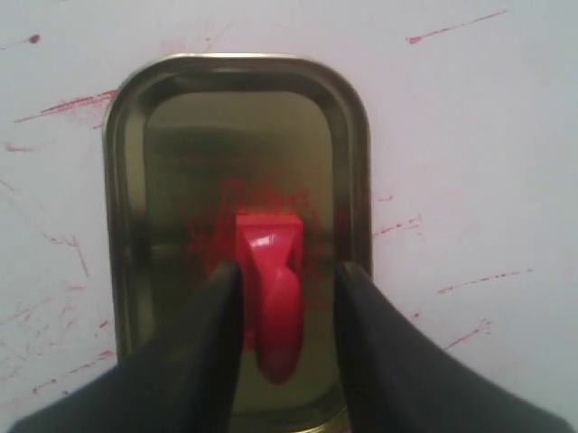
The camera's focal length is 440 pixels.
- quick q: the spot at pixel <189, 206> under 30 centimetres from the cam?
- yes
